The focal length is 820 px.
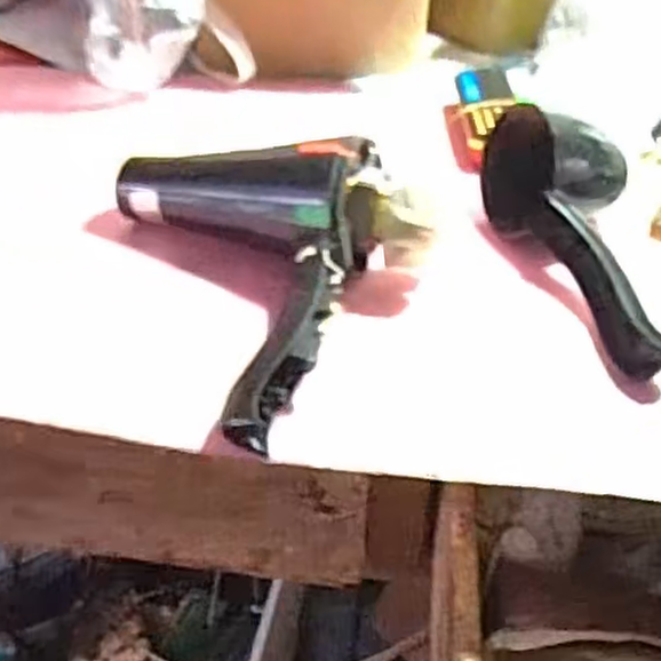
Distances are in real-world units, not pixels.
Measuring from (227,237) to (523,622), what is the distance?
0.993ft

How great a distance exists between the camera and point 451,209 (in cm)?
59.2

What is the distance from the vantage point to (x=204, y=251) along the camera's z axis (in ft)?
1.735

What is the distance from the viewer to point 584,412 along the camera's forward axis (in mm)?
447

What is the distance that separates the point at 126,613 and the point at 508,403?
0.615 m

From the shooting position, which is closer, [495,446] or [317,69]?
[495,446]

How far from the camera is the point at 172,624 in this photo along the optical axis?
0.867m

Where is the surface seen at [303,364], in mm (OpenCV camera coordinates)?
(-14, 18, 435)

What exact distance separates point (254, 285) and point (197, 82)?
315 millimetres

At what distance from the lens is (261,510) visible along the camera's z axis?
54.0 centimetres

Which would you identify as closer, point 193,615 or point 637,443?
point 637,443

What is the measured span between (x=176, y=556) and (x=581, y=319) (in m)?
0.322

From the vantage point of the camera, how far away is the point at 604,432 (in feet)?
1.433

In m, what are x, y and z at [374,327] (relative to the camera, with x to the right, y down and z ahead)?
(0.026, -0.002, 0.487)

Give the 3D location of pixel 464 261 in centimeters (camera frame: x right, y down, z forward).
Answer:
(8.9, -4.6, 54.0)

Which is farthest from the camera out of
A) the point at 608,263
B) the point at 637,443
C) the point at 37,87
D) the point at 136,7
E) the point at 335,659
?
the point at 335,659

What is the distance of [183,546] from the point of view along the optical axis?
58.1cm

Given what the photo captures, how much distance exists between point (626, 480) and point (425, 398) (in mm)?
111

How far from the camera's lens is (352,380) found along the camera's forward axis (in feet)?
1.511

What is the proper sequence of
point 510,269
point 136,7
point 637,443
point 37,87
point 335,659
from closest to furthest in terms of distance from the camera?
point 637,443, point 510,269, point 136,7, point 37,87, point 335,659

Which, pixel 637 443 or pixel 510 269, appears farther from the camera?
pixel 510 269

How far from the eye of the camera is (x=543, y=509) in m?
0.549

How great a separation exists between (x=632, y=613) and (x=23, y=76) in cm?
66.7
